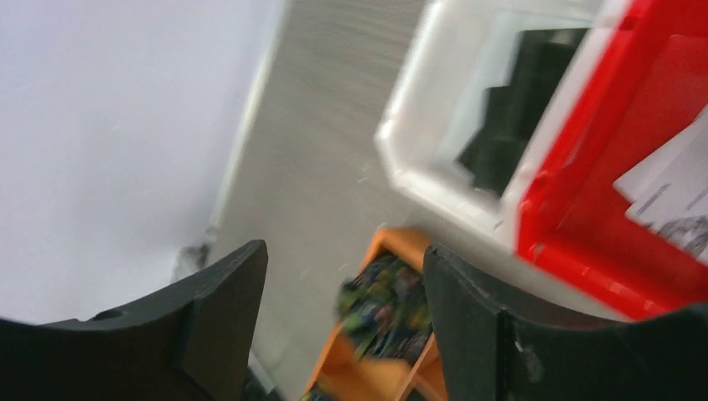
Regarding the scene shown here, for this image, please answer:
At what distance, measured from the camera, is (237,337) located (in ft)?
0.358

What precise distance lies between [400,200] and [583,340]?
0.318 meters

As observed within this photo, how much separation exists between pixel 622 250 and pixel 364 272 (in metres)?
0.189

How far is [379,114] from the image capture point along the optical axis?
0.384 meters

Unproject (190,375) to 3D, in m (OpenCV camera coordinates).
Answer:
(-0.035, 0.037, 0.078)

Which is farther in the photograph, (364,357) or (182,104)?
(182,104)

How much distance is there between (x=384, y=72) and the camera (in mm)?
382

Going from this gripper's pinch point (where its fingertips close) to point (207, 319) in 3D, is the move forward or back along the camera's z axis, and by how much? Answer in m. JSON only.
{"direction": "back", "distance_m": 0.062}

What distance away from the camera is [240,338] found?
0.366 ft

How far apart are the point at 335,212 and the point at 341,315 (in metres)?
0.144

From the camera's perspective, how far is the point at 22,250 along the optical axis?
0.521m

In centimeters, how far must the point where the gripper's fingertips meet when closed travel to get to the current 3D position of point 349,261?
26.3

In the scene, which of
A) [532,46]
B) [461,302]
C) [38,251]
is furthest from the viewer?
[38,251]

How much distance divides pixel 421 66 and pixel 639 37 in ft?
0.445

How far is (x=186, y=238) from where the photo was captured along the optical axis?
70.0 centimetres

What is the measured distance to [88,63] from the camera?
1.512 ft

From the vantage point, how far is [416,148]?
1.073 feet

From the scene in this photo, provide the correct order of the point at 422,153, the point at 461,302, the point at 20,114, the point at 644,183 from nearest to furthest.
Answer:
1. the point at 461,302
2. the point at 644,183
3. the point at 422,153
4. the point at 20,114

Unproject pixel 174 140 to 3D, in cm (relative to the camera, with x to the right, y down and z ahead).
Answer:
(-28.6, -10.5, 58.8)

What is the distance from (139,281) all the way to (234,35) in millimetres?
480

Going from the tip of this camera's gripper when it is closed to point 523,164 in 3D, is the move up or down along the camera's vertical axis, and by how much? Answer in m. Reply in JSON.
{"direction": "up", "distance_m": 0.042}

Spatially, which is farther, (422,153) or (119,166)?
(119,166)

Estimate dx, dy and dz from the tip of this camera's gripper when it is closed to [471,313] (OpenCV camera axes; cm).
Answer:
(3.3, 0.9, -5.9)

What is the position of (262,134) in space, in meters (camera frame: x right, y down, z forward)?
(-0.127, -0.104, 0.530)

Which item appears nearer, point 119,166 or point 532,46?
point 532,46

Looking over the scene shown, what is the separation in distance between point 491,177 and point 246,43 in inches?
18.39

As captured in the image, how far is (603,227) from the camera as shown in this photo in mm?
246
